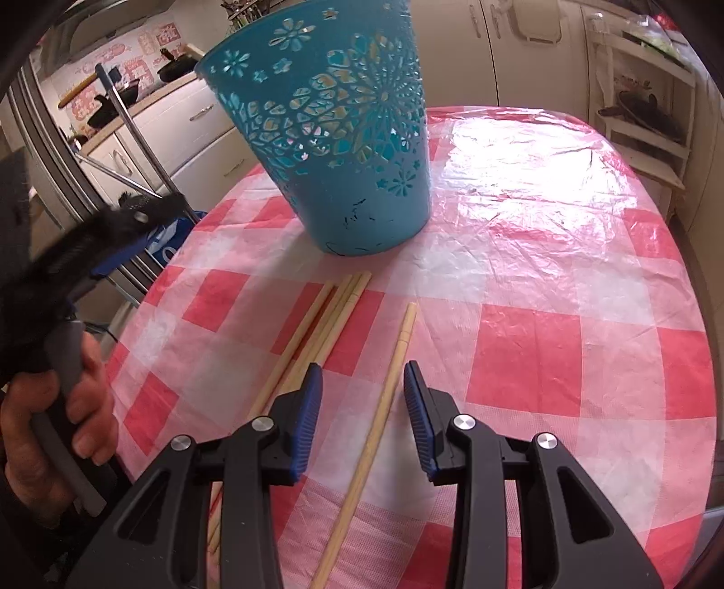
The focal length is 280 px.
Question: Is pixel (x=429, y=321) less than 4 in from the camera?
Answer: no

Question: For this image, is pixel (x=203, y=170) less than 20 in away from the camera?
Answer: no

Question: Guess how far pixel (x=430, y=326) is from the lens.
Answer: 5.6 in

